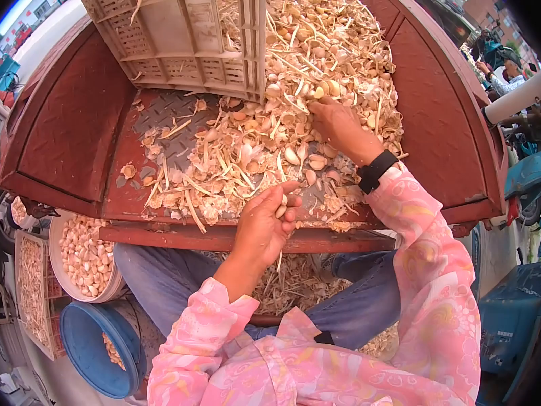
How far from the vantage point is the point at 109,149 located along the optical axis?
0.30m

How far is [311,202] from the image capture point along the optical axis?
35.5 cm

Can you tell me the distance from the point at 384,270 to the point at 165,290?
423 millimetres

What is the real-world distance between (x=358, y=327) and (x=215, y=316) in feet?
0.86

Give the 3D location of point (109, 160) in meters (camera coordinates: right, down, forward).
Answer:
(-0.310, -0.085, 0.308)

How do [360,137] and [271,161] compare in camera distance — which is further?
[271,161]

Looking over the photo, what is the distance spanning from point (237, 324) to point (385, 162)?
29.9 centimetres

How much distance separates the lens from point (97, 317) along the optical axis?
0.30m

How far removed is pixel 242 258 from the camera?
0.24 metres

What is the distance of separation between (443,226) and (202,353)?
1.169 feet

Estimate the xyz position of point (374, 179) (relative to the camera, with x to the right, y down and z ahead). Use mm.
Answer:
(149, -33, 270)

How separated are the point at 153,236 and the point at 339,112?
36.7cm

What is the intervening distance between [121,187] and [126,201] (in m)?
0.03

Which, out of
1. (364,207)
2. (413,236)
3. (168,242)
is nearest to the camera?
(413,236)

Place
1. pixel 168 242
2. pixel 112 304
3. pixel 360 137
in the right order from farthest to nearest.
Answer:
pixel 112 304, pixel 168 242, pixel 360 137

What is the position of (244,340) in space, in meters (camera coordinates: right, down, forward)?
(-0.045, 0.254, 0.321)

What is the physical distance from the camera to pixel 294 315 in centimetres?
39.6

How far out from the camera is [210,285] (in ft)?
0.77

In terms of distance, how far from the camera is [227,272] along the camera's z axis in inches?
9.28

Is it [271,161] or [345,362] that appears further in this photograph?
[271,161]

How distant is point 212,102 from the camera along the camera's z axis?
380 millimetres

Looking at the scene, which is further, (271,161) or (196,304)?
(271,161)

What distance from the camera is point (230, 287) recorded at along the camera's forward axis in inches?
9.06
